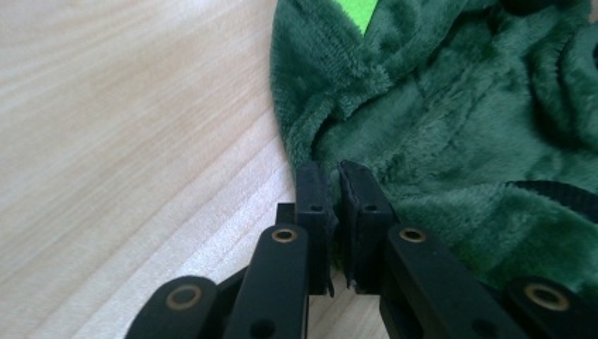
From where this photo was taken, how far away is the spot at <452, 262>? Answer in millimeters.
60
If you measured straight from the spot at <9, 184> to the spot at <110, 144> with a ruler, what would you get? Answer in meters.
0.037
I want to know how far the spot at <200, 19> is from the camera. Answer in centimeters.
14.7
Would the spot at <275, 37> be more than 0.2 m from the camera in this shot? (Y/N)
N
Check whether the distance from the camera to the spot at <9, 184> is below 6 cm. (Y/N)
N
